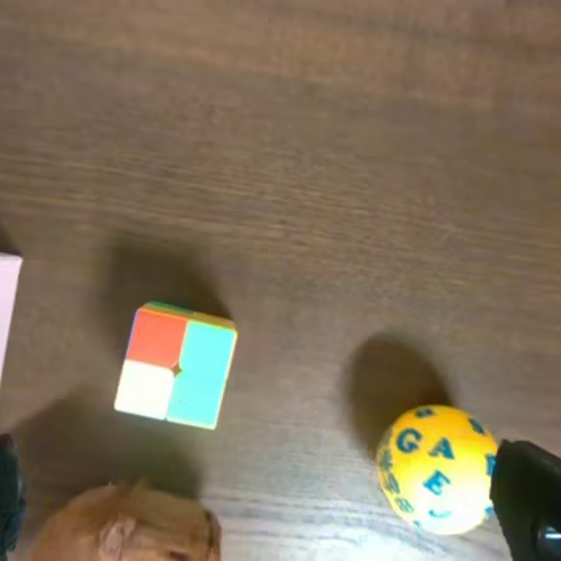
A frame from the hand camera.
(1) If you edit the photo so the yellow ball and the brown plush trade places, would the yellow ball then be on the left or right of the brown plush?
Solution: Left
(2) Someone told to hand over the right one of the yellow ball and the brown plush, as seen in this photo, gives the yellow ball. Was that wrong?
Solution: No
